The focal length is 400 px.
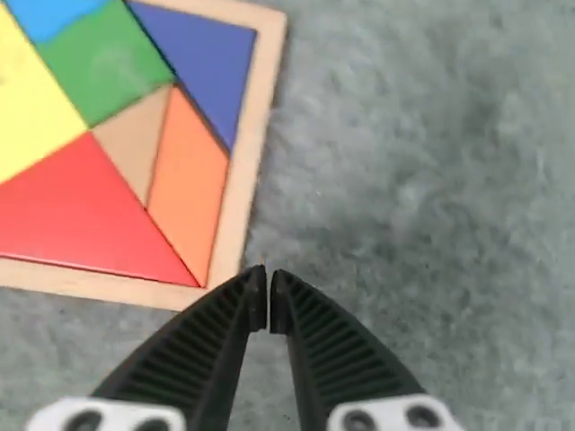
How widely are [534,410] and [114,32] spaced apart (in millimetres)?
226

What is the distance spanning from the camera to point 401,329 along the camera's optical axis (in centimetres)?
16.5

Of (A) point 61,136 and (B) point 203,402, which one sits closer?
(B) point 203,402

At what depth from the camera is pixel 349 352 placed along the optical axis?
9.4cm

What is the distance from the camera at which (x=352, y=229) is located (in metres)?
0.166

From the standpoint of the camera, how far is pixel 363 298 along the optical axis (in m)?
0.164

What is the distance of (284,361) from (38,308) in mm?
93

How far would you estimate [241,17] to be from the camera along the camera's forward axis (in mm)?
156

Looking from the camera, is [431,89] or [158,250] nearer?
[158,250]

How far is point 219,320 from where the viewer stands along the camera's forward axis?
0.104 meters

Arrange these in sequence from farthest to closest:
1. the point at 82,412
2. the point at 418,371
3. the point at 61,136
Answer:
the point at 418,371 > the point at 61,136 > the point at 82,412

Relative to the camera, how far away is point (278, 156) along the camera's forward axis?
164 millimetres

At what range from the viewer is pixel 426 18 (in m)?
0.174

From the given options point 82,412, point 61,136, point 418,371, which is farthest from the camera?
point 418,371

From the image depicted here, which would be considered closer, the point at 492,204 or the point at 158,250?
the point at 158,250

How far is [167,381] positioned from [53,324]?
0.300ft

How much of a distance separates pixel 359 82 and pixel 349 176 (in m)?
0.040

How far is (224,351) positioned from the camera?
93 millimetres

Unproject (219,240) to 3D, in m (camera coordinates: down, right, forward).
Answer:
(0.009, -0.028, 0.149)

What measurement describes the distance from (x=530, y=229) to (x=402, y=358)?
0.258 feet

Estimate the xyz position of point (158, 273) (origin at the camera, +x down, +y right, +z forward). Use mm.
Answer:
(21, -49, 145)

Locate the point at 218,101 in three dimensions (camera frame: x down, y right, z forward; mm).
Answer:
(-43, -29, 152)

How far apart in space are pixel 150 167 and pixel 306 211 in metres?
0.062
